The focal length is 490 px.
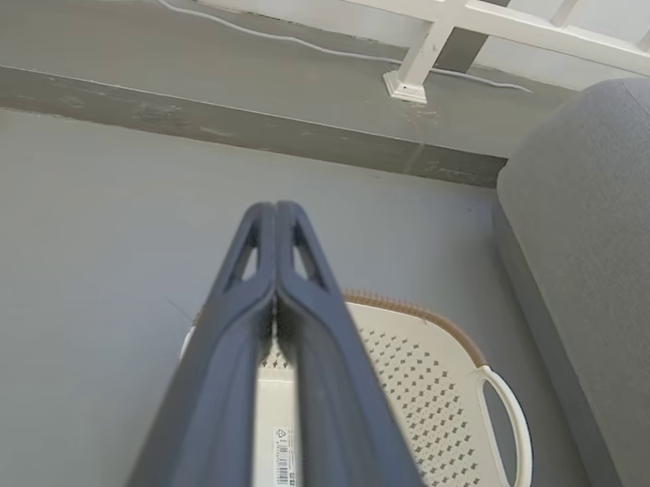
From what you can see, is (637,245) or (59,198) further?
(59,198)

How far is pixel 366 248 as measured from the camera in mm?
742

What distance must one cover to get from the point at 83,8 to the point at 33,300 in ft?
1.740

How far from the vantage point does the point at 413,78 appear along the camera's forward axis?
2.875ft

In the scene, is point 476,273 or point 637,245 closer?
point 637,245

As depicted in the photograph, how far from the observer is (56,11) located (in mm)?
720

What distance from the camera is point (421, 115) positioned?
879mm

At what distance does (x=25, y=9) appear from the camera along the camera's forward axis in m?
0.700

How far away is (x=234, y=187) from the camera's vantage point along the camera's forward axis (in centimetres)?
72.1

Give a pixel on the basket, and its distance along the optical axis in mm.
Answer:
(417, 366), 550 mm

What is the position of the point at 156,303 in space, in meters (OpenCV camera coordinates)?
(-0.200, 0.071, 0.571)

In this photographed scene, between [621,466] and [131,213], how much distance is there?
0.604 meters

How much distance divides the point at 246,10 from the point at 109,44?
34.8 centimetres

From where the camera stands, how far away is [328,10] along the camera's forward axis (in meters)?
0.981

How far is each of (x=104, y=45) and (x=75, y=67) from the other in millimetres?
81

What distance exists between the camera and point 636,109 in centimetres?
57.7

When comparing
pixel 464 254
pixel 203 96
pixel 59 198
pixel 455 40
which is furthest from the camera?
pixel 455 40

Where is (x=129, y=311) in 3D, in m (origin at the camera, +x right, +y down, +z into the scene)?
(-0.226, 0.079, 0.553)
